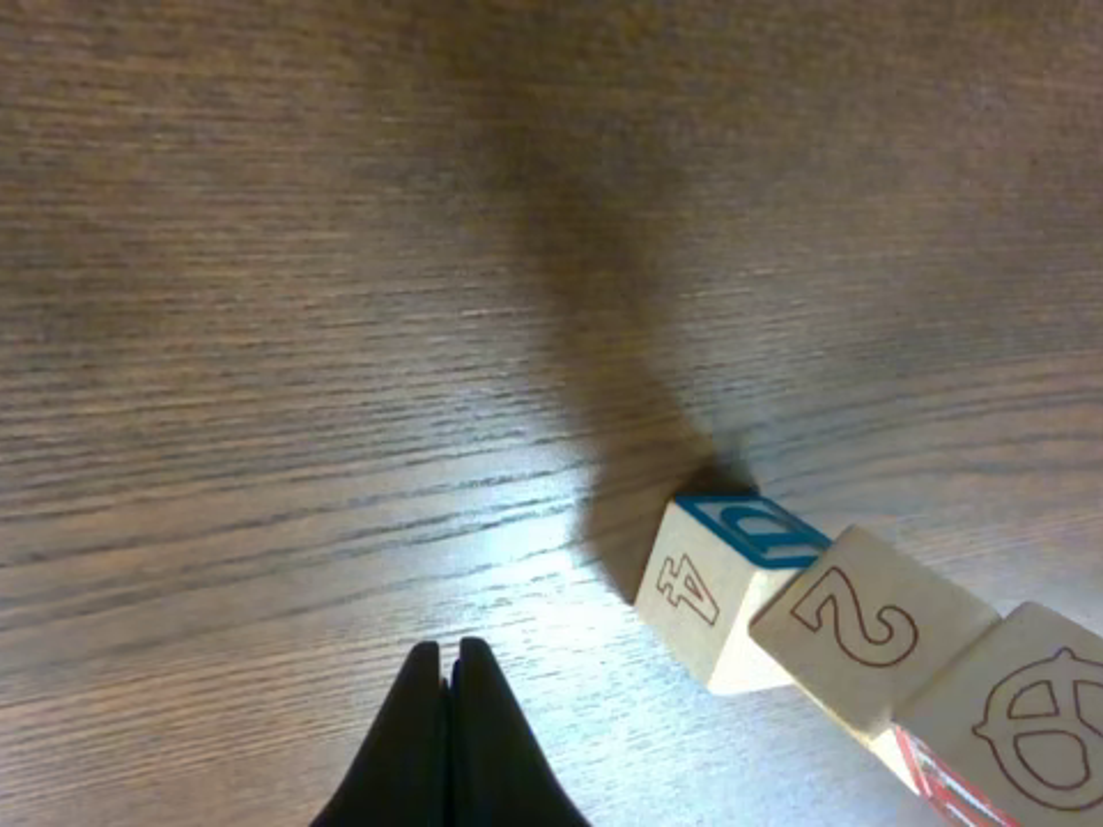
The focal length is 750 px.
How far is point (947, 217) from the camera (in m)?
0.165
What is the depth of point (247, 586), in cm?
13.5
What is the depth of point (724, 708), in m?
0.206
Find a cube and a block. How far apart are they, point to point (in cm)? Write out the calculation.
Cube: at (872, 621), depth: about 13.0 cm
Block: at (734, 547), depth: about 14.8 cm
Offset in the image plane: about 2.0 cm
Depth offset = 14.8 - 13.0 = 1.8 cm
Straight-line distance = sqrt(offset in the image plane^2 + depth offset^2) = sqrt(2.0^2 + 1.8^2) = 2.7 cm
